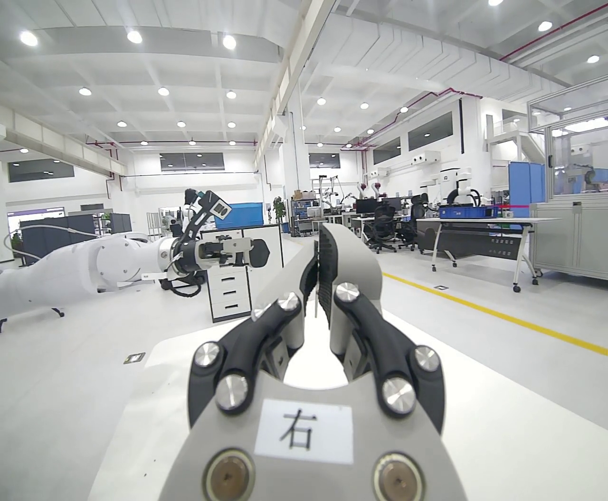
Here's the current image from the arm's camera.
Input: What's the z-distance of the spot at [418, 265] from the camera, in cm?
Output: Its depth is about 331.1 centimeters.
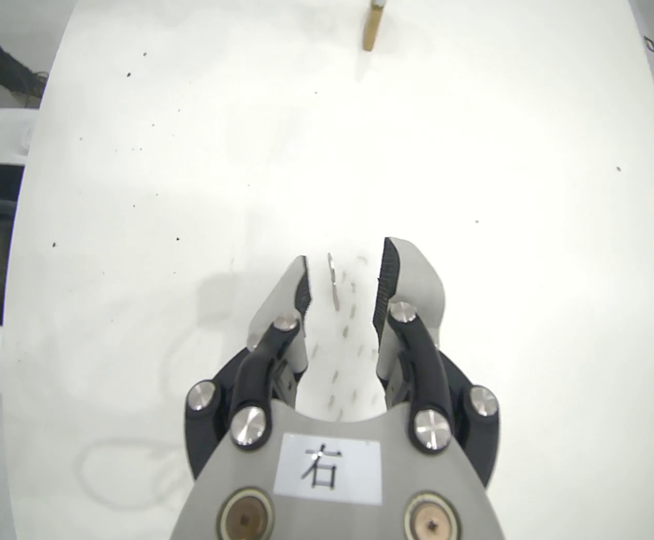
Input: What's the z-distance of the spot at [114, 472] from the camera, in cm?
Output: Its depth is about 15.0 centimeters.
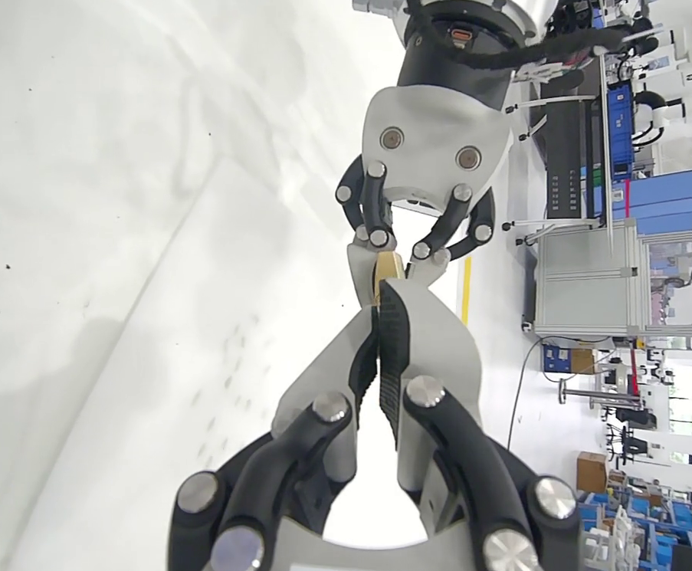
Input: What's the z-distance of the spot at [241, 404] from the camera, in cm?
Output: Its depth is about 25.8 centimeters.
